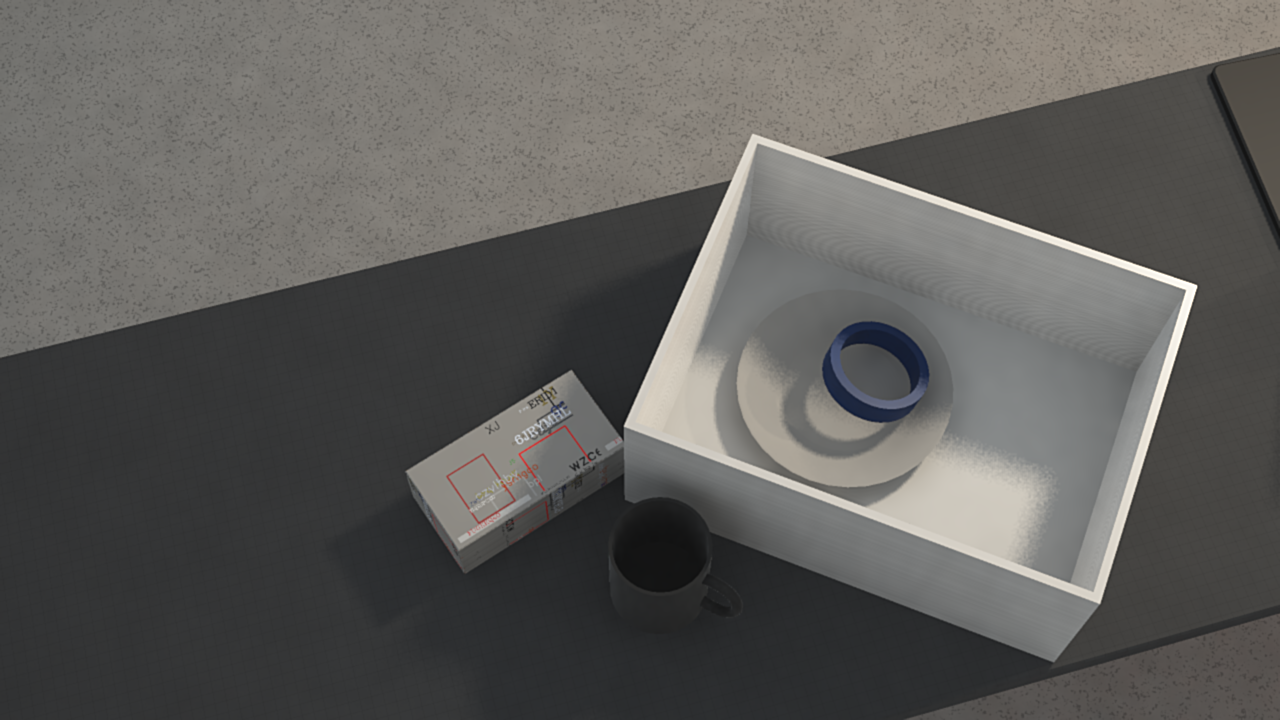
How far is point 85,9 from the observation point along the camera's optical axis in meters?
2.655

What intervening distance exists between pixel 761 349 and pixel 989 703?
78.1 centimetres

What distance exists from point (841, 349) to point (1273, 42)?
4.325 ft

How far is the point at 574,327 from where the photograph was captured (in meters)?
1.689

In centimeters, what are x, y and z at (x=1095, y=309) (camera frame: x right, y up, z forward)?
(40.5, 4.5, 160.1)

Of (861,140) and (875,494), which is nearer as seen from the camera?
(875,494)

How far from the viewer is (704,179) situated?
2.537 meters

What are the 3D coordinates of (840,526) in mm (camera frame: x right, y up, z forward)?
(164, -136, 1471)

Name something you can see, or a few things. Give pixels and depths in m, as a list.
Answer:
- box (517, 471): 1.560 m

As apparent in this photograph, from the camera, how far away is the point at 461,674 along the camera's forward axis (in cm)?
155.0

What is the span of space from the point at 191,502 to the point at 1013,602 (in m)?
0.725

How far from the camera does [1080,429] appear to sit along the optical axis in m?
1.644

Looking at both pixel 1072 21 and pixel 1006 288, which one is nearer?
pixel 1006 288

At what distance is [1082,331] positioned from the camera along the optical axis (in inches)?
64.66

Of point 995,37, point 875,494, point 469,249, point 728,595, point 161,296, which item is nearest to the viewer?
point 728,595

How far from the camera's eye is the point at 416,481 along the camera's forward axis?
61.25 inches

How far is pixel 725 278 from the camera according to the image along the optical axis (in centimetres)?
169.1

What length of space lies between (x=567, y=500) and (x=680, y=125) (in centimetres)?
108.9
